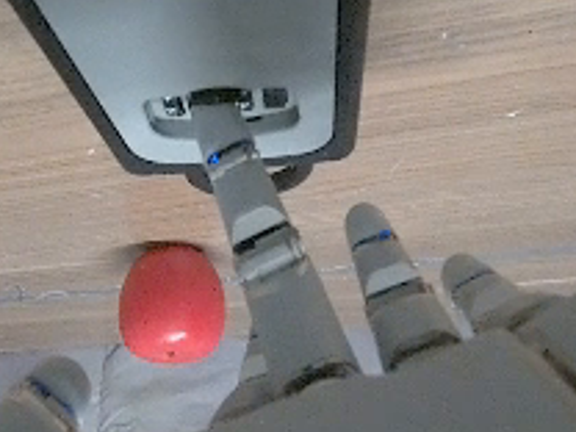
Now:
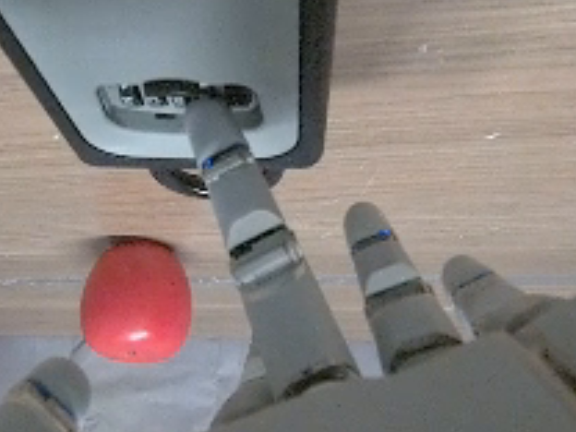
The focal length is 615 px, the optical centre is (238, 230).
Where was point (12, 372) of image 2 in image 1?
hidden
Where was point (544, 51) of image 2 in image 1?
[560, 28]
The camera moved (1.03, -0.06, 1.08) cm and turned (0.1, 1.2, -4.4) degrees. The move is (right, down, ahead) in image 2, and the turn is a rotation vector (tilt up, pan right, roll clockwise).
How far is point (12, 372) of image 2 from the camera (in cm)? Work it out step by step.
In image 1: hidden, so can't triangulate
Estimated depth ≈ 78.6 cm
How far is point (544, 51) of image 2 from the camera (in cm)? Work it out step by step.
In image 1: (560, 28)
Lens distortion: small, but non-square pixels can throw off triangulation
Estimated depth ≈ 20.9 cm
